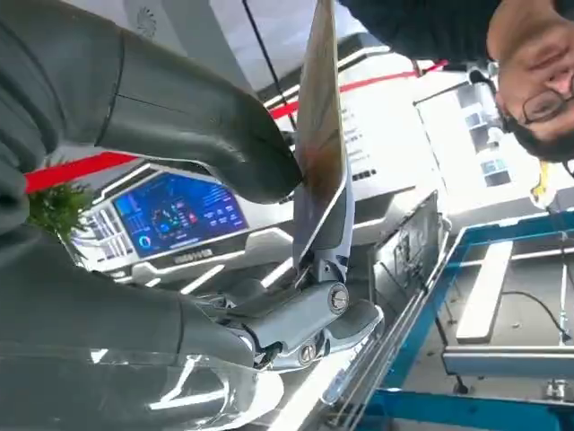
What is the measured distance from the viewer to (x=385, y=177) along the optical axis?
16.152 ft

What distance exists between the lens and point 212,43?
1231 mm

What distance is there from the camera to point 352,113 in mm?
4911

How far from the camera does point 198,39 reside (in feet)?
3.94

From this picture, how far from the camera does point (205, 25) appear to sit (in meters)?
1.24

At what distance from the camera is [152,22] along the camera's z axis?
118.0 centimetres

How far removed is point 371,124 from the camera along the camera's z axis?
4.90 meters

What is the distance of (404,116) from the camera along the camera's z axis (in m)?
4.89

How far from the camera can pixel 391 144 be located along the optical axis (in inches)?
192.87
